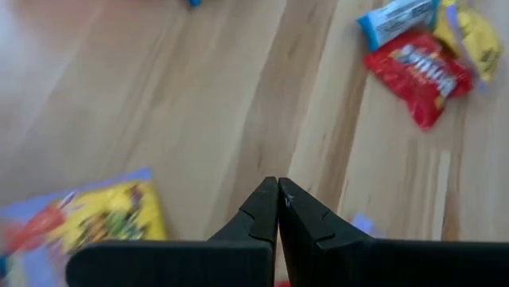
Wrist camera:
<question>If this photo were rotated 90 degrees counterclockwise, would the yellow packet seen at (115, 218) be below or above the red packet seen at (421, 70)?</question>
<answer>below</answer>
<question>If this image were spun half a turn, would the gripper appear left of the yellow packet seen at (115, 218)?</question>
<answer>yes</answer>
